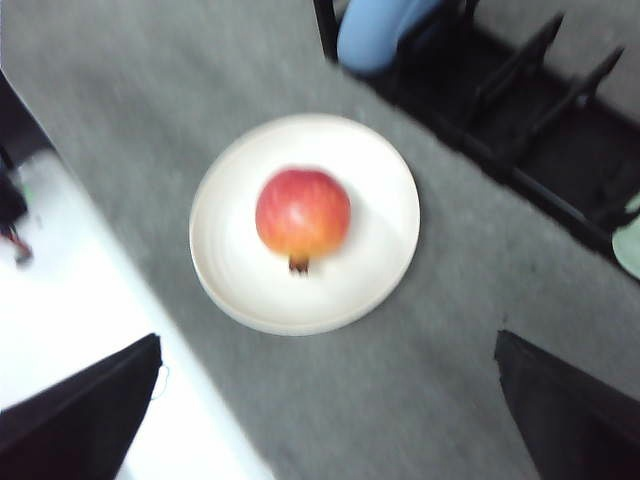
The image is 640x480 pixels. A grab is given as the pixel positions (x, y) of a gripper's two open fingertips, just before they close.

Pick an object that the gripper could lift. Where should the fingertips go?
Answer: [[253, 239], [353, 193]]

